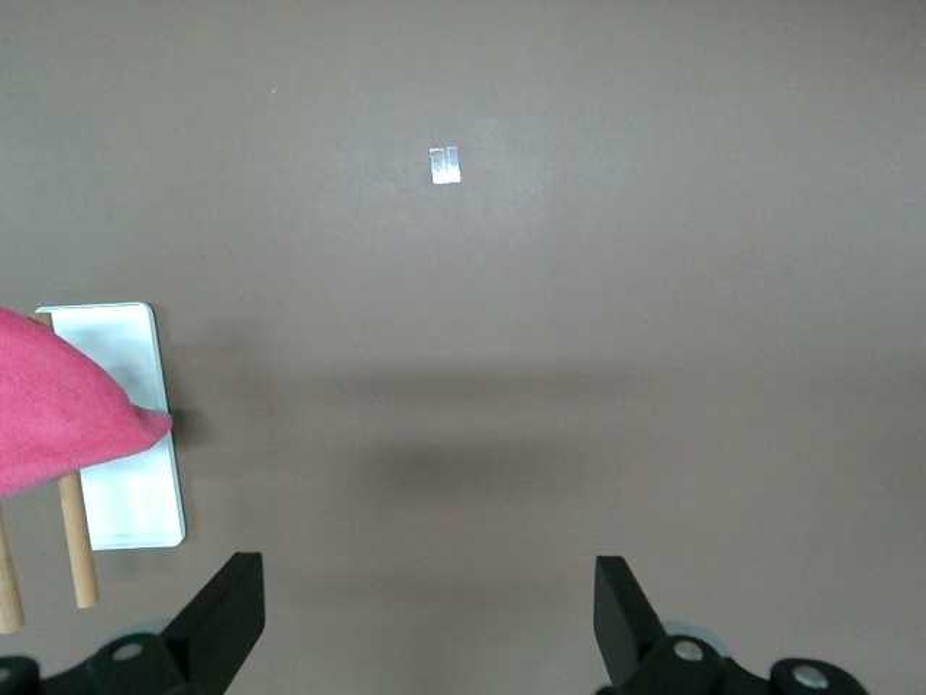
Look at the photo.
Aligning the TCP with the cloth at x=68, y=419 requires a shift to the left.
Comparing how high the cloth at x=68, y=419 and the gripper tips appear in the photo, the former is higher.
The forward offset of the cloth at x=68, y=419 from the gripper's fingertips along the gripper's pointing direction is 10 inches.
